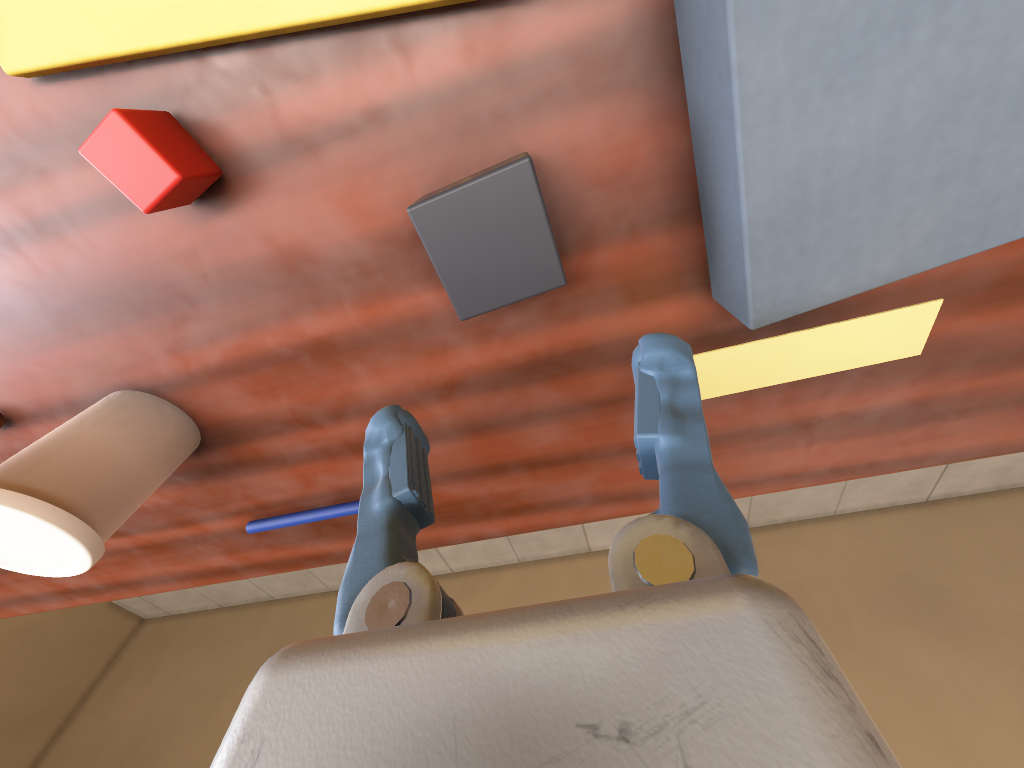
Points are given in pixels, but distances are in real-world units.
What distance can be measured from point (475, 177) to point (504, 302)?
0.058m

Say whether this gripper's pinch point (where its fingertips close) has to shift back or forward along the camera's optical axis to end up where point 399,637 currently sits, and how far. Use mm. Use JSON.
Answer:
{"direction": "back", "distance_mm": 75}

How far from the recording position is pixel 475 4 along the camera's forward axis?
0.492 feet

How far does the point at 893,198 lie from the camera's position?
0.495ft

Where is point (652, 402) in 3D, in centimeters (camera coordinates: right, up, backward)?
(3.5, -0.5, -8.9)

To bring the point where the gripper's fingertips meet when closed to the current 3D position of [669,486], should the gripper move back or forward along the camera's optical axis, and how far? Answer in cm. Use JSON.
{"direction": "back", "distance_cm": 5.2}

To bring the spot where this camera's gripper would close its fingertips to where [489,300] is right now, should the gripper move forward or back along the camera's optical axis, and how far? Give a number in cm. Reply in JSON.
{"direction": "forward", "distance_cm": 6.4}

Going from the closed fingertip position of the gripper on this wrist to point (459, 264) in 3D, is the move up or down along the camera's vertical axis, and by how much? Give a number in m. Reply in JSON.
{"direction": "up", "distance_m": 0.062}

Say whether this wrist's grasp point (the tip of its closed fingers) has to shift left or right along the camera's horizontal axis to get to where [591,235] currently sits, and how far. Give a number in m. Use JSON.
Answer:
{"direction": "right", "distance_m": 0.041}

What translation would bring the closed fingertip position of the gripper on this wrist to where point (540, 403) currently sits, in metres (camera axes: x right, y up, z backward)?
(0.018, -0.011, -0.148)

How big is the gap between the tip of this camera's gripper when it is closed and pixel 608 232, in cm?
12.8

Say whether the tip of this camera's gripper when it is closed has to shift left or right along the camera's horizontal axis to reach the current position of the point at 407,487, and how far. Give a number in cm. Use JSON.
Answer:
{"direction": "left", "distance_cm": 3.0}

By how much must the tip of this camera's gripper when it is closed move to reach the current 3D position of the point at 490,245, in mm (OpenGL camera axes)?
(-14, 70, -49)

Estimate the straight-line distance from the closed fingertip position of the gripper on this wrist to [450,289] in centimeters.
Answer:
8.7

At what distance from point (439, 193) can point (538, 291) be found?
0.209ft

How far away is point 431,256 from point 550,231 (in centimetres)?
5.8

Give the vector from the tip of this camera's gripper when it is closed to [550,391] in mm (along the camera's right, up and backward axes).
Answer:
(25, -1, -141)

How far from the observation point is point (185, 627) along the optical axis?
2016 millimetres

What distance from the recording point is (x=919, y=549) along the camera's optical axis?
1.380 metres

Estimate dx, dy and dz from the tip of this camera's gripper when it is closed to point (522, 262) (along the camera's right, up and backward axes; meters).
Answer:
(0.002, 0.063, -0.053)
